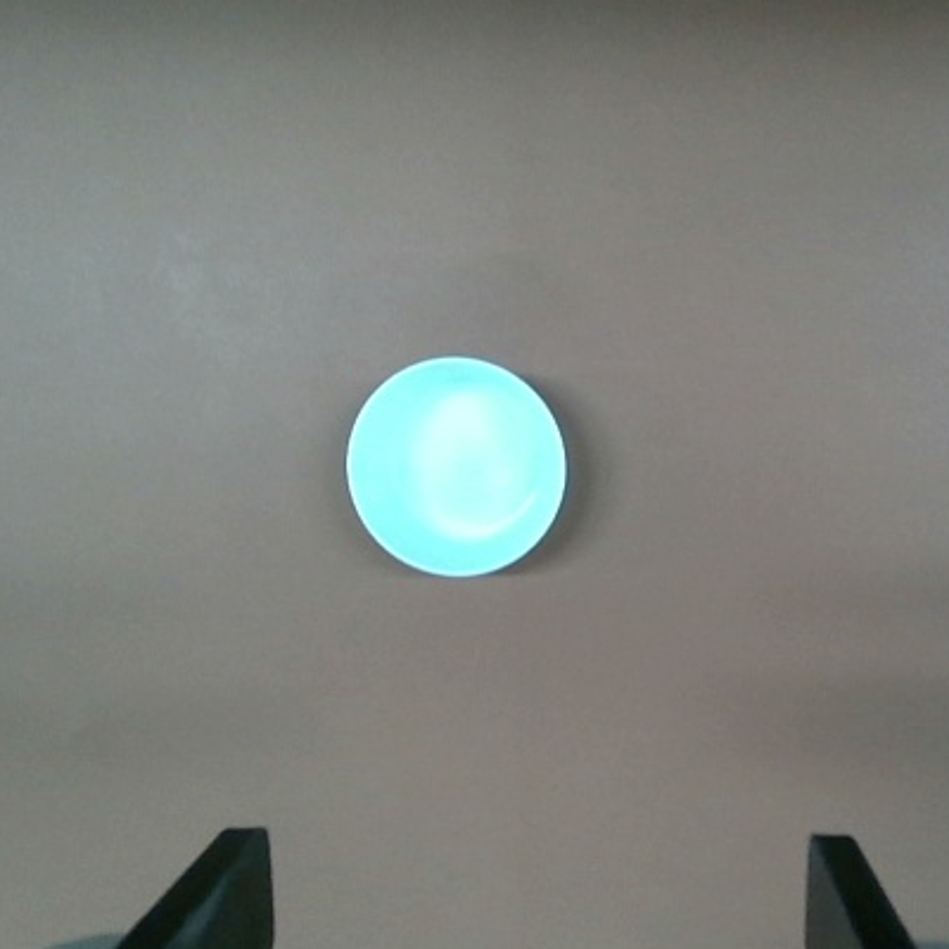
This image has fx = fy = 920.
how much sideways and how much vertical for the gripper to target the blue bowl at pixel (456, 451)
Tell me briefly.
0.08 m left and 0.06 m up, roughly.
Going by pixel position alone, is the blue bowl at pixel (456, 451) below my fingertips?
No.
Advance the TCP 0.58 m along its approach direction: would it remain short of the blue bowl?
No.
